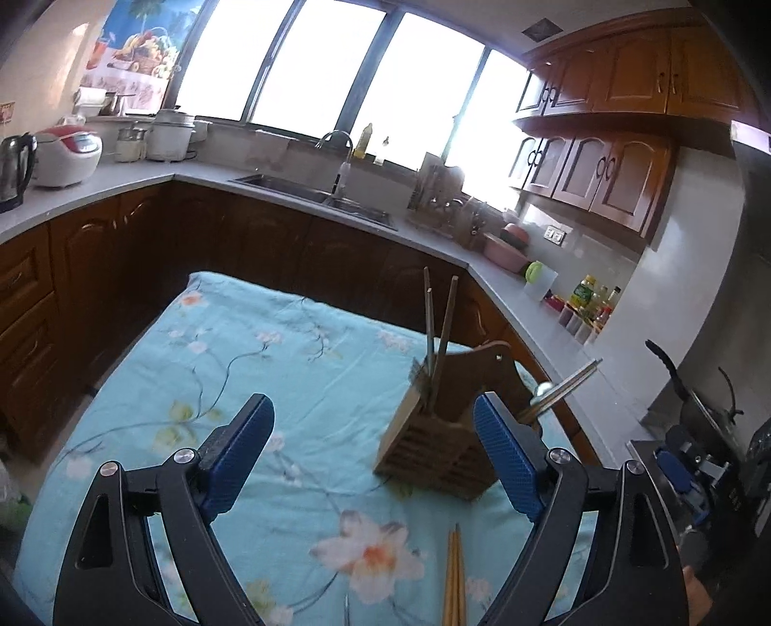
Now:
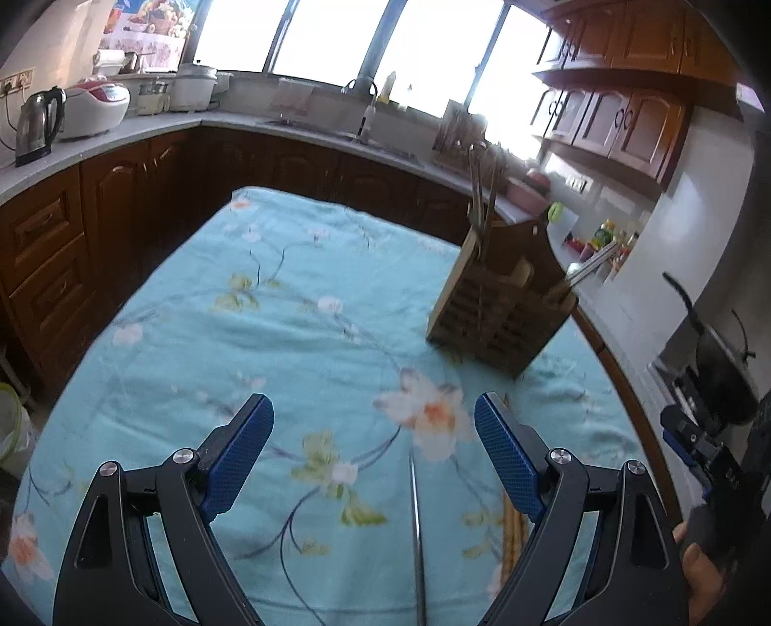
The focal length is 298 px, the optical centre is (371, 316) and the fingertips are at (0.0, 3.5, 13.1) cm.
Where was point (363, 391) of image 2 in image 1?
[300, 540]
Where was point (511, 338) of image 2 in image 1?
[465, 472]
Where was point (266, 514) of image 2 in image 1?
out of view
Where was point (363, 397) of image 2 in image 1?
[300, 546]
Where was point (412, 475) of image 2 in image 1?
[346, 609]
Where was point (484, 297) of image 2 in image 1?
[433, 441]
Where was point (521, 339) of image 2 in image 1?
[475, 473]
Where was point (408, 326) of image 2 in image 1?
[355, 457]
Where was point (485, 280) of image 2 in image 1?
[433, 427]
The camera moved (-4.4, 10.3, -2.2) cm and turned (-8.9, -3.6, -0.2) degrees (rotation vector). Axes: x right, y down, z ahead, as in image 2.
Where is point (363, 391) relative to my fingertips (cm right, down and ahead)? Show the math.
In image 1: (300, 540)
Lens distortion: too large to triangulate
Estimated depth ≈ 27.0 cm
Right of the camera ≈ -0.7 cm
Down from the camera ≈ 7.0 cm
From the fingertips = (right, down, depth) - fingertips = (-0.7, 7.0, 27.0) - (0.0, 3.5, 13.1) = (-0.7, 3.5, 13.9) cm
Between the fingers? no
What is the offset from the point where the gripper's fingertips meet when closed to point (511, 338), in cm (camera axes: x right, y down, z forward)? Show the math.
In image 1: (465, 472)
Lens distortion: too large to triangulate
Estimated depth ≈ 32.8 cm
Right of the camera ≈ 16.9 cm
Down from the camera ≈ 2.6 cm
From the fingertips = (right, down, depth) - fingertips = (16.9, 2.6, 32.8) - (0.0, 3.5, 13.1) = (16.9, -0.9, 19.7) cm
Between the fingers? no
